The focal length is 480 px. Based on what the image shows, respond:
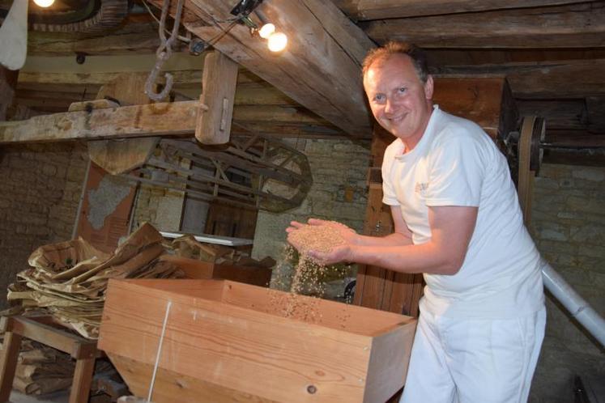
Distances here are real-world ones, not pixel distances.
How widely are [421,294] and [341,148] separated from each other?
338 centimetres

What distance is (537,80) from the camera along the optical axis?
292cm

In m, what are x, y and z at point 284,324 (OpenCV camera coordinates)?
(-0.05, 0.37, 1.45)

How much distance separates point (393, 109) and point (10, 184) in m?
6.89

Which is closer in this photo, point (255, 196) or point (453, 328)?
point (453, 328)

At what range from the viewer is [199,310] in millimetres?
1566

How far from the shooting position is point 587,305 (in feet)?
8.97

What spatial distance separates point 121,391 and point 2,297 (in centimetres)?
486

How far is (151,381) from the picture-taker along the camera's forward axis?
5.44 feet

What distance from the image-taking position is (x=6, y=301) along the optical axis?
704 centimetres

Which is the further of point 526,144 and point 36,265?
point 36,265

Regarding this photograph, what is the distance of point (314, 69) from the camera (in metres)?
2.44

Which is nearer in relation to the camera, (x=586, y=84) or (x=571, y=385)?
(x=586, y=84)

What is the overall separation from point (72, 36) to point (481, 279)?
3.93 m

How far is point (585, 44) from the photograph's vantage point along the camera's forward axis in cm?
238

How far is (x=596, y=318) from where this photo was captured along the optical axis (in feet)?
8.92

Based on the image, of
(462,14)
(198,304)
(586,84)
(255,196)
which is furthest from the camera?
(255,196)

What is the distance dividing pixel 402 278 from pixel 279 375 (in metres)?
1.63

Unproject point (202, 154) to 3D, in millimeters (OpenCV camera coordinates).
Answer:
(-844, -401, 4051)

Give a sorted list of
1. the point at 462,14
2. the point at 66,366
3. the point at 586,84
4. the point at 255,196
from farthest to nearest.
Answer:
the point at 255,196 → the point at 66,366 → the point at 586,84 → the point at 462,14

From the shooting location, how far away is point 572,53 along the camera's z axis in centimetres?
284

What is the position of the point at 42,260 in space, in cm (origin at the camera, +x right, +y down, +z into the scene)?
(-185, 42, 341)

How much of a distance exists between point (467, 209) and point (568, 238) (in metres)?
3.99
